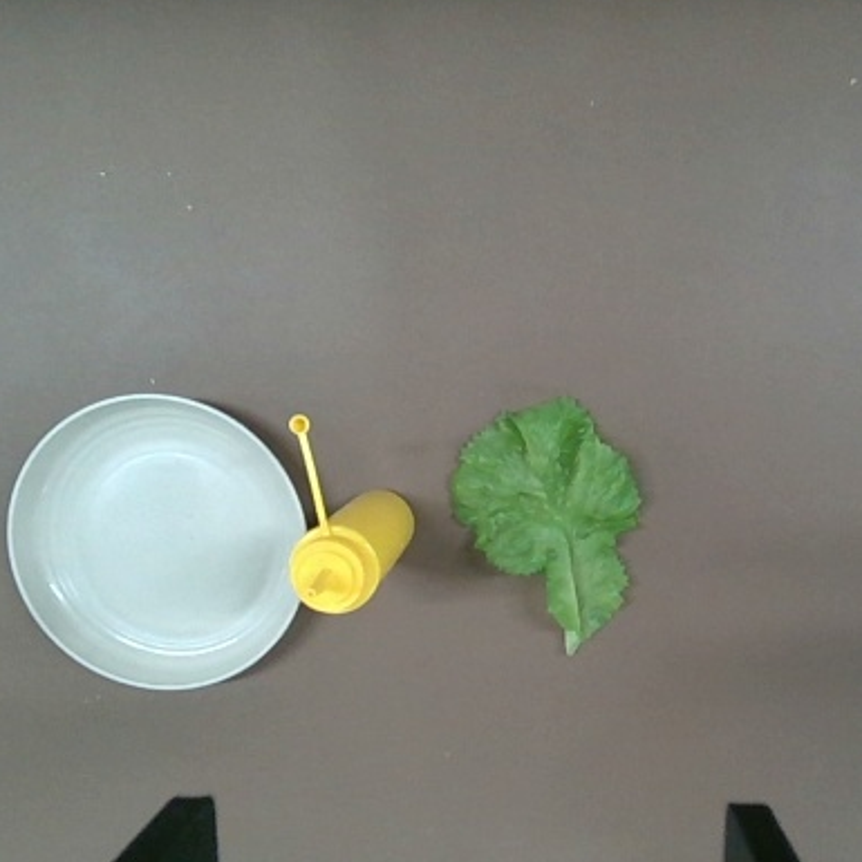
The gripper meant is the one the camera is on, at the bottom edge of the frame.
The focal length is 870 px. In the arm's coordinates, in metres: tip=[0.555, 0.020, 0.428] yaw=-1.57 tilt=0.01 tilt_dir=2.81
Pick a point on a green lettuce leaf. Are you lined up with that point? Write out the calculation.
Green lettuce leaf: at (542, 493)
Where the gripper would land: (516, 519)
Error right in the image ≈ 0.017 m
Error up in the image ≈ 0.016 m
Image right, in the arm's axes = (cos(yaw), sin(yaw)) = (cos(-1.57), sin(-1.57)) = (0.001, -1.000)
Image up, in the arm's axes = (-sin(yaw), cos(yaw)) = (1.000, 0.001)
Move = error right × image right + error up × image up = 0.017 × (0.001, -1.000) + 0.016 × (1.000, 0.001) = (0.016, -0.017) m
New position = tip + move = (0.555, 0.020) + (0.016, -0.017) = (0.571, 0.003) m
Distance to move = √(0.016² + (-0.017)²) = 0.023 m
Lined up (within 0.02 m)? 0.023 ≥ 0.02, so no
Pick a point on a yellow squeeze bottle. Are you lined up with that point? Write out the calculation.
Yellow squeeze bottle: at (343, 558)
Where the gripper would land: (516, 519)
Error right in the image ≈ -0.085 m
Error up in the image ≈ -0.001 m
Image right, in the arm's axes = (cos(yaw), sin(yaw)) = (cos(-1.57), sin(-1.57)) = (0.001, -1.000)
Image up, in the arm's axes = (-sin(yaw), cos(yaw)) = (1.000, 0.001)
Move = error right × image right + error up × image up = -0.085 × (0.001, -1.000) + (-0.001) × (1.000, 0.001) = (-0.001, 0.085) m
New position = tip + move = (0.555, 0.020) + (-0.001, 0.085) = (0.554, 0.105) m
Distance to move = √((-0.001)² + 0.085²) = 0.085 m
Lined up (within 0.02 m)? 0.085 ≥ 0.02, so no
